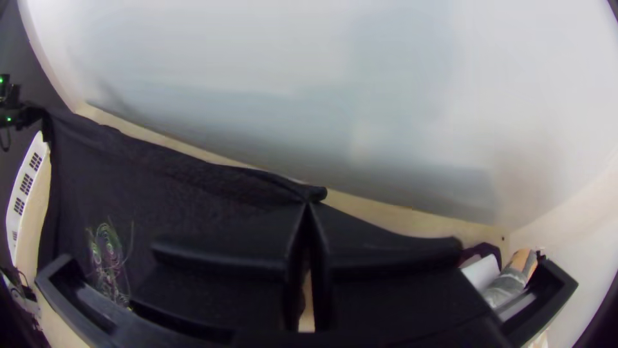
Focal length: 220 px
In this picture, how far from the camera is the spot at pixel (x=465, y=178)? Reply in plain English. Maybe 28.6 centimetres.
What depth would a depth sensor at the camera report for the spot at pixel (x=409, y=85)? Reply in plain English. Maybe 20.1 centimetres.
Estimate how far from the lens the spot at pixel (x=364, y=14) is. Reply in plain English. The spot at pixel (x=364, y=14) sits about 15.7 centimetres away.
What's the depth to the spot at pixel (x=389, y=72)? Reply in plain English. Close to 19.6 centimetres.
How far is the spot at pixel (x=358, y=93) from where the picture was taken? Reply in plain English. The spot at pixel (x=358, y=93) sits about 22.8 centimetres away.
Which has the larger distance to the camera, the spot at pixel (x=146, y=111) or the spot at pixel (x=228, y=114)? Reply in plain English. The spot at pixel (x=146, y=111) is further away.
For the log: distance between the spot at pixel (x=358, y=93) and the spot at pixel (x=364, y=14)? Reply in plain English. Roughly 9.0 centimetres in a straight line.
